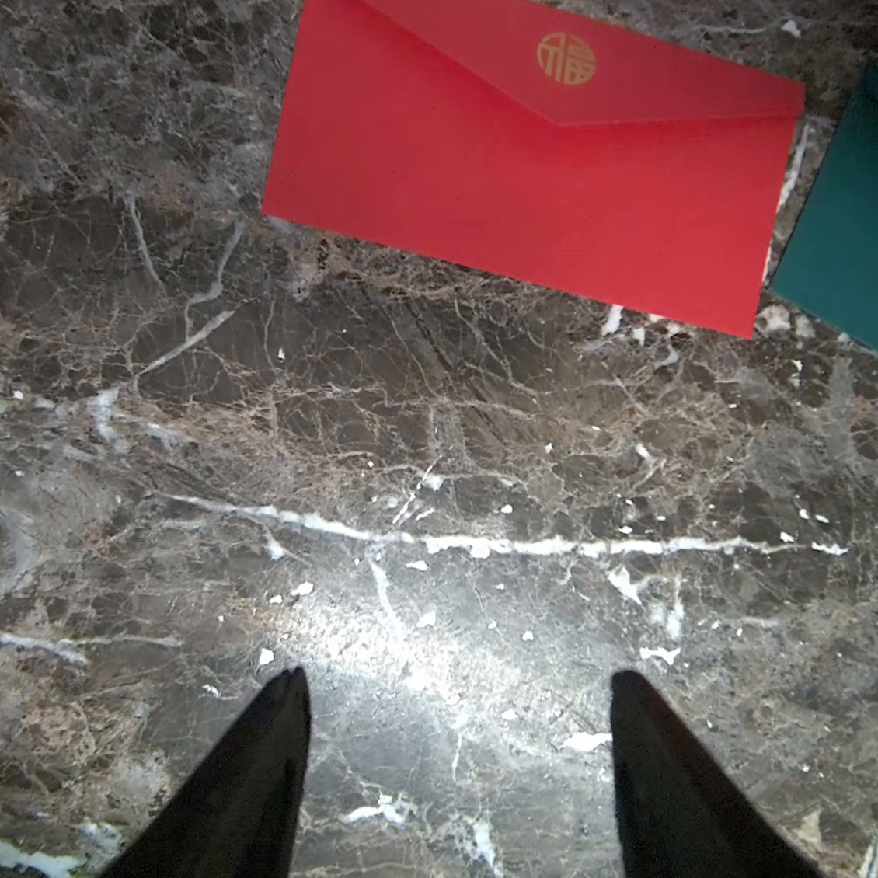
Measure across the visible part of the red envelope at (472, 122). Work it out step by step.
Actual size ≈ 21.9 cm
Endpoints: (289, 75), (777, 201)
Size in the image = sqrt((777 - 289)^2 + (201 - 75)^2) = 504 px
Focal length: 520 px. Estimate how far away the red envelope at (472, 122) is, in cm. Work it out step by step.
Depth = focal length * actual size / size in the image = 520 * 21.9 / 504 = 22.6 cm
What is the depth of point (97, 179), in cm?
21.2
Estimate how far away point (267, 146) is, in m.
0.217
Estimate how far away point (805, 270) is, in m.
0.238
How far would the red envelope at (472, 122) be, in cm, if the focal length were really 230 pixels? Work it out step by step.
Depth = focal length * actual size / size in the image = 230 * 21.9 / 504 = 10.0 cm
